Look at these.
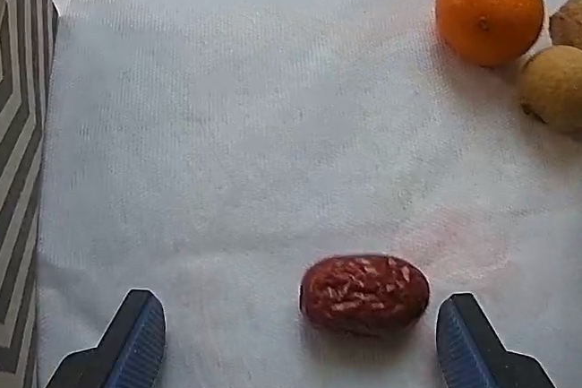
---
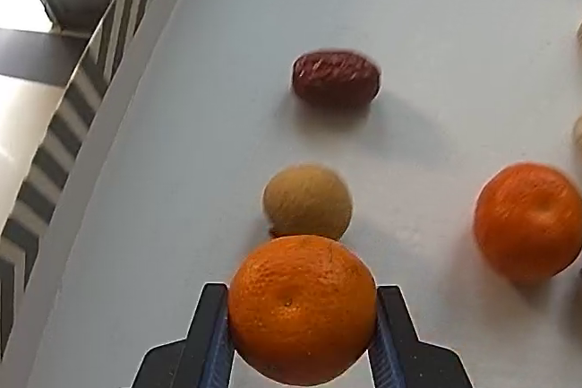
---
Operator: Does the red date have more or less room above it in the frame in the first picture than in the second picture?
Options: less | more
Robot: more
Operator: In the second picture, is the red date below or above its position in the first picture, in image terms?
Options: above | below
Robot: above
